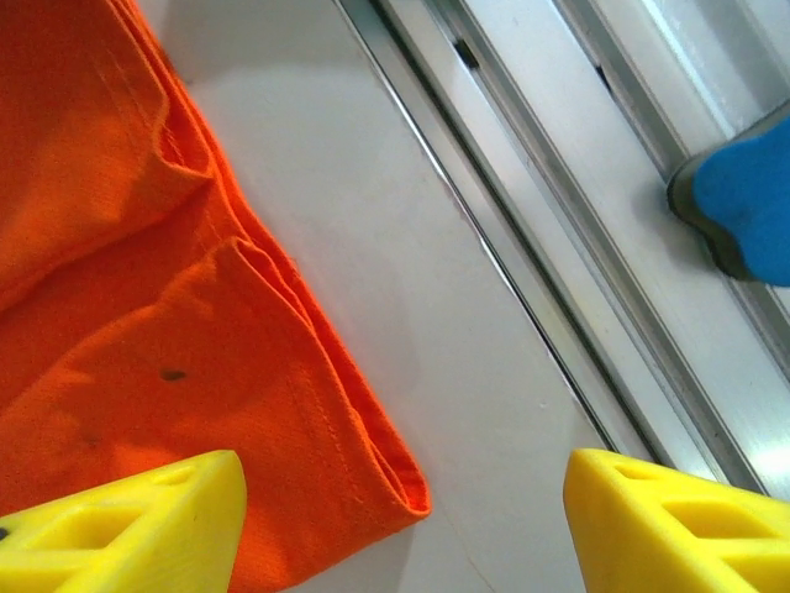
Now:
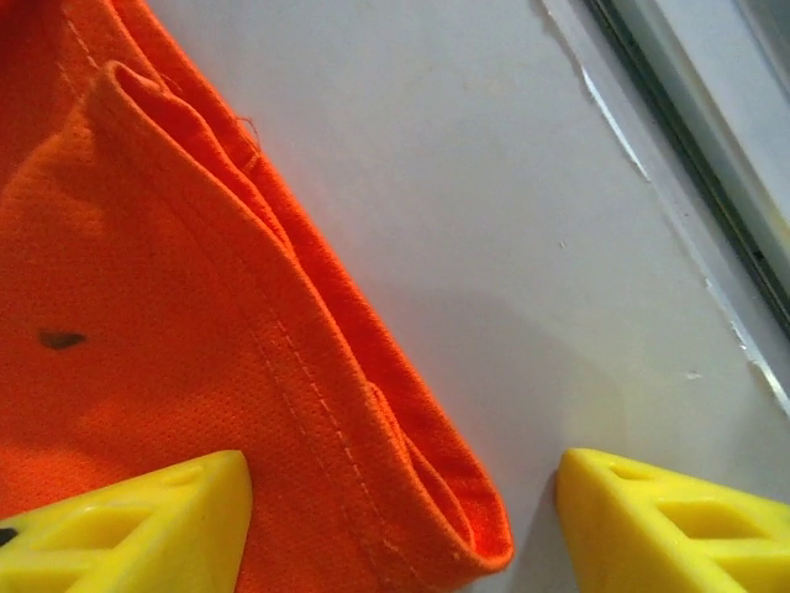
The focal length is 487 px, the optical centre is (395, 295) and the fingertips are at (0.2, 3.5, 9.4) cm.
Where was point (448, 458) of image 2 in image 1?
[396, 457]
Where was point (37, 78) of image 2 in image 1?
[184, 237]
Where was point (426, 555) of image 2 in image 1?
[381, 506]
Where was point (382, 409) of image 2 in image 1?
[359, 424]
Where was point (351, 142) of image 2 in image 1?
[352, 271]
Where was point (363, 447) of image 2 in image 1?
[348, 443]
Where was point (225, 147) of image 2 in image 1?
[281, 274]
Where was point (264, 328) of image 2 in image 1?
[295, 374]
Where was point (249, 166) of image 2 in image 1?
[293, 283]
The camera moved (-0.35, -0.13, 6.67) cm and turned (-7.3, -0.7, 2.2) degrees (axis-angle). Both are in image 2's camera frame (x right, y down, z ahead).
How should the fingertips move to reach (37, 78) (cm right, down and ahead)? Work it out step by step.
In image 1: (184, 237)
Lens distortion: small
Corrected for the turn = (184, 237) rotated by (7.3, 0.7, -2.2) degrees = (183, 182)
Shift in x = 183 - 37 = 146 px
Pixels from centre = 183 - 395 = -212 px
Depth = (focal length * move right - pixels from centre * move ahead) / shift = (487 * (-0.35) - (-212) * 6.67) / 146 = (-170.45 - (-1414.04)) / 146 = 1243.59 / 146 = 8.5 cm
Right of the camera = (x - centre x) * depth / focal length = (37 - 395) * 8.5 / 487 = -6.2 cm
Down from the camera = (y - centre y) * depth / focal length = (78 - 295) * 8.5 / 487 = -3.8 cm
From the fingertips = (right, down, depth) - fingertips = (-6.2, -3.8, 8.5) - (0.2, 3.5, 9.4) = (-6.4, -7.3, -0.9) cm
Would the fingertips close on that exact spot? no
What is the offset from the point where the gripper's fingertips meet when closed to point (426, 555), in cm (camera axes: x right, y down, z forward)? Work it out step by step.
In image 1: (381, 506)
Lens distortion: small
Corrected for the turn = (381, 506) rotated by (7.3, 0.7, -2.2) degrees = (394, 436)
Shift in y = 436 - 555 = -119 px
Pixels from centre = 436 - 295 = 141 px
Depth = (focal length * move down - pixels from centre * move ahead) / shift = (487 * (-0.13) - 141 * 6.67) / (-119) = (-63.31 - 940.47) / (-119) = -1003.78 / (-119) = 8.4 cm
Right of the camera = (x - centre x) * depth / focal length = (426 - 395) * 8.4 / 487 = 0.5 cm
Down from the camera = (y - centre y) * depth / focal length = (555 - 295) * 8.4 / 487 = 4.5 cm
From the fingertips = (right, down, depth) - fingertips = (0.5, 4.5, 8.4) - (0.2, 3.5, 9.4) = (0.3, 1.0, -1.0) cm
Would the fingertips close on that exact spot? yes
